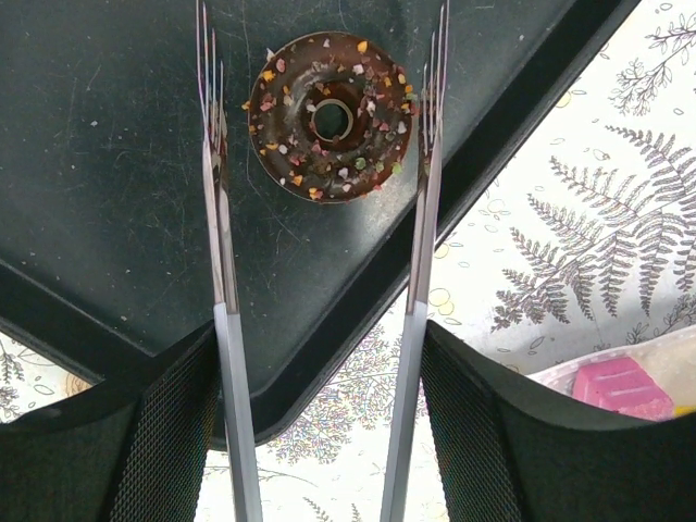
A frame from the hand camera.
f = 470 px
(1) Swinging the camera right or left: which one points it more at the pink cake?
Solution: right
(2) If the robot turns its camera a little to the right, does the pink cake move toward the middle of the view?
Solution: yes
